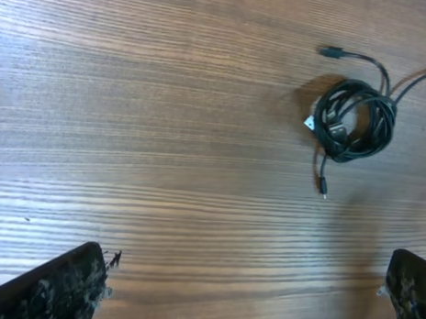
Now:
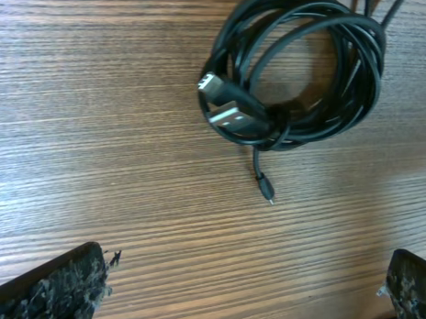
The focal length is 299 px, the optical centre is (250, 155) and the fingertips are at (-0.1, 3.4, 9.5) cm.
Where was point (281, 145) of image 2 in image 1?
[342, 156]
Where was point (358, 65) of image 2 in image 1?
[381, 121]
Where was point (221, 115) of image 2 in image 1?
[335, 127]
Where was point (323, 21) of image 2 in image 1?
[369, 98]
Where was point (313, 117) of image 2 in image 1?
[356, 145]
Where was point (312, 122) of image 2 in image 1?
[356, 148]
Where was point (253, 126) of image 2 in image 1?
[342, 136]
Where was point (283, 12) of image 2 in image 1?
[353, 92]
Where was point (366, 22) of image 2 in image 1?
[388, 100]
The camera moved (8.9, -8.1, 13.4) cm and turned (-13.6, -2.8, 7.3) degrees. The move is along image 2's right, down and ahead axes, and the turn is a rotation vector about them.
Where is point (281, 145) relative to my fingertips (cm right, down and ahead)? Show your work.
Same point in image 1: (342, 156)
Lens distortion: small
Corrected for the turn = (342, 156) rotated by (13.6, 2.8, -7.3) degrees = (356, 70)
Shift in x = 356 - 281 = 75 px
Pixels from centre = 356 - 250 = 106 px
Depth = (focal length × move right - pixels from centre × move ahead) / shift = (299 × 8.9 - 106 × 13.4) / 75 = (2661.1 - 1420.4) / 75 = 1240.7 / 75 = 16.5 cm
Right of the camera = (x - centre x) × depth / focal length = (281 - 250) × 16.5 / 299 = 1.7 cm
Down from the camera = (y - centre y) × depth / focal length = (145 - 155) × 16.5 / 299 = -0.6 cm
From the fingertips = (right, down, depth) - fingertips = (1.7, -0.6, 16.5) - (-0.1, 3.4, 9.5) = (1.8, -4.0, 7.0) cm
Would closing now pinch that exact spot? no
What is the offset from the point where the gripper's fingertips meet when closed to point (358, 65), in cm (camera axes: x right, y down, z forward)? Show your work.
Same point in image 1: (381, 121)
Lens distortion: small
Corrected for the turn = (381, 121) rotated by (13.6, 2.8, -7.3) degrees = (398, 25)
Shift in x = 398 - 358 = 40 px
Pixels from centre = 398 - 250 = 148 px
Depth = (focal length × move right - pixels from centre × move ahead) / shift = (299 × 8.9 - 148 × 13.4) / 40 = (2661.1 - 1983.2) / 40 = 677.9 / 40 = 16.9 cm
Right of the camera = (x - centre x) × depth / focal length = (358 - 250) × 16.9 / 299 = 6.1 cm
Down from the camera = (y - centre y) × depth / focal length = (65 - 155) × 16.9 / 299 = -5.1 cm
From the fingertips = (right, down, depth) - fingertips = (6.1, -5.1, 16.9) - (-0.1, 3.4, 9.5) = (6.2, -8.5, 7.4) cm
Would closing now pinch that exact spot? no
